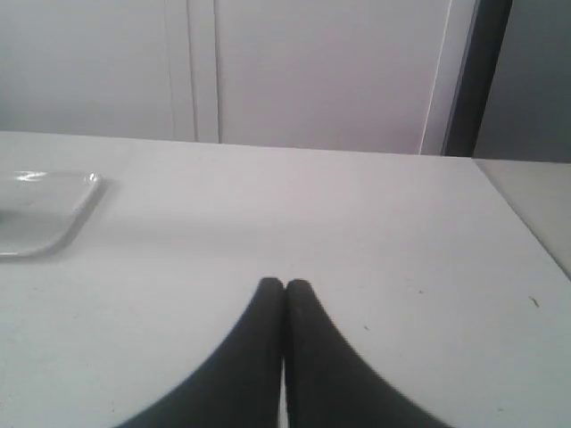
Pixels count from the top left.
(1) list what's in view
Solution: white table, pale tray, dark gripper, grey panels
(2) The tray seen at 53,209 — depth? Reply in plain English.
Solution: Relative to the camera, the tray seen at 53,209 sits at a depth of 53.5 centimeters.
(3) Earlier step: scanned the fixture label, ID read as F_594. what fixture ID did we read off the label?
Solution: F_594
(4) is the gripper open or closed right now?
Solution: It looks closed, with the dark fingers together.
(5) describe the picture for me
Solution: A dark gripper points out over a mostly bare white tabletop, with a pale tray partly in view at the left edge and grey panels behind.
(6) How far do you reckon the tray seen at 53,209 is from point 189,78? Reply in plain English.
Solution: In the real scene, the tray seen at 53,209 and point 189,78 are separated by 65.3 centimeters, point to point.
